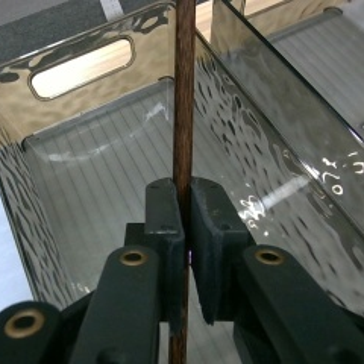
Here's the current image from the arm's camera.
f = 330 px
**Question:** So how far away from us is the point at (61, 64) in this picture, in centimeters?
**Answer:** Close to 23.4 cm.

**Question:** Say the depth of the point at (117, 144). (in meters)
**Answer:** I'd say 0.271 m.

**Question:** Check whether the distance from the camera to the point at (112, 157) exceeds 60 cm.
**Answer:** No

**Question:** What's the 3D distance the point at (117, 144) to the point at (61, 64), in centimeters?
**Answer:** Somewhere around 7.5 cm.

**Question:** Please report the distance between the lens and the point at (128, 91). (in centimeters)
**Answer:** Depth: 29.2 cm.

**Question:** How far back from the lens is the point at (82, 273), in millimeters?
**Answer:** Approximately 225 mm.

